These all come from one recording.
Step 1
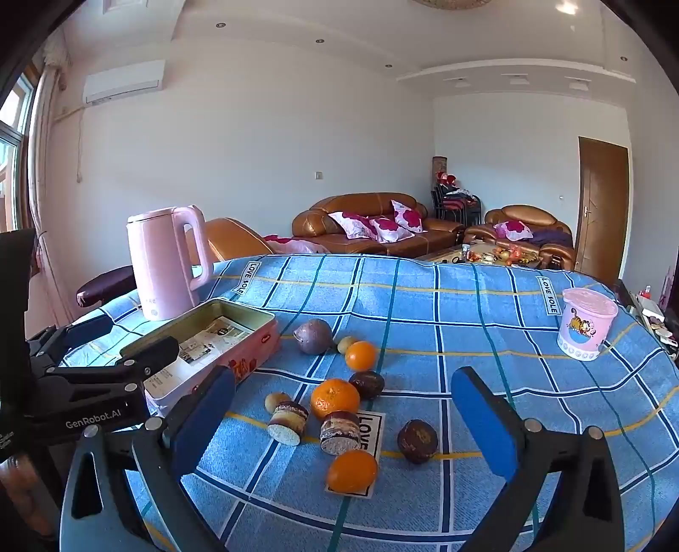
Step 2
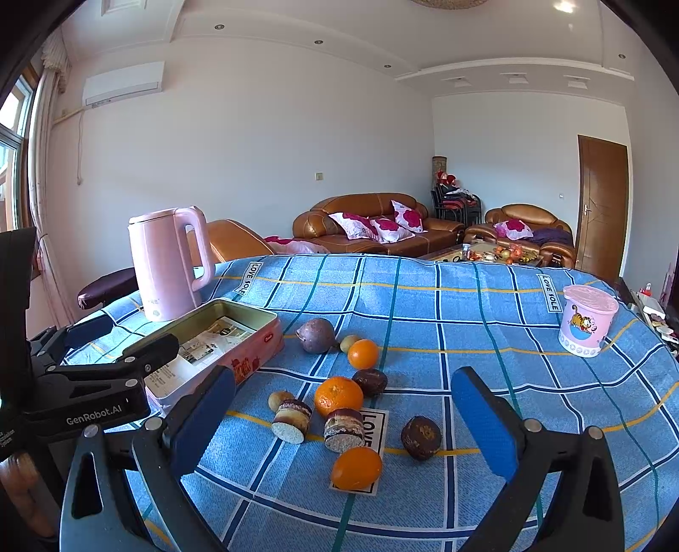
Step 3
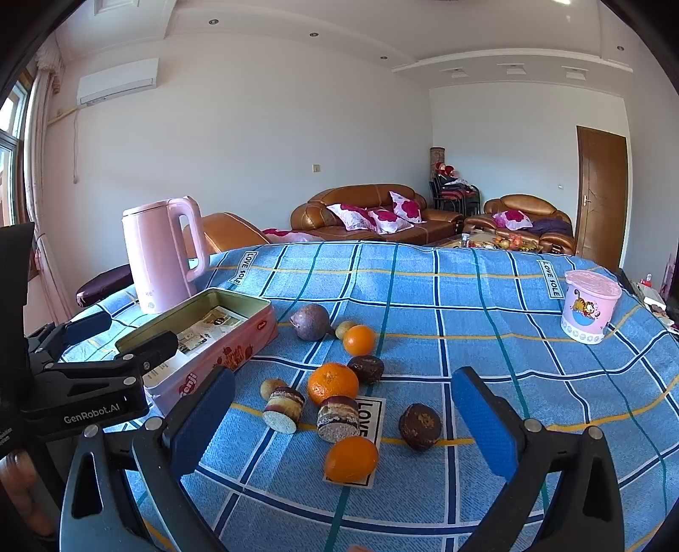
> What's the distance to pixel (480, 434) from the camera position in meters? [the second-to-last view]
0.08
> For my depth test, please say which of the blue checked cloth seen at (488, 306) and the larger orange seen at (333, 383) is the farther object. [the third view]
blue checked cloth
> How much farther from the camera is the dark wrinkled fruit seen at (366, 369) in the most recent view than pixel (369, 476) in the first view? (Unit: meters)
0.09
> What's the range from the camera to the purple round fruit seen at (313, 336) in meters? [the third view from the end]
0.32
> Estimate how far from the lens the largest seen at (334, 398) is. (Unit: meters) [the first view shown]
0.22
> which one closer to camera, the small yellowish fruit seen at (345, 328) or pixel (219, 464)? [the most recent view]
pixel (219, 464)
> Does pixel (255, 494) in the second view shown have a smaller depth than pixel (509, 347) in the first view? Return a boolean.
true
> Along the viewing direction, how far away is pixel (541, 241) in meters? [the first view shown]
2.51
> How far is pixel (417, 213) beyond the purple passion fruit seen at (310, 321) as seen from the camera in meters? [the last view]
2.74
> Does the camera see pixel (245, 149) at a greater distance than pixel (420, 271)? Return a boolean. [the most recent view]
true
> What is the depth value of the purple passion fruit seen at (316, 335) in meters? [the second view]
0.32
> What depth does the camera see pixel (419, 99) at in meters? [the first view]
3.41
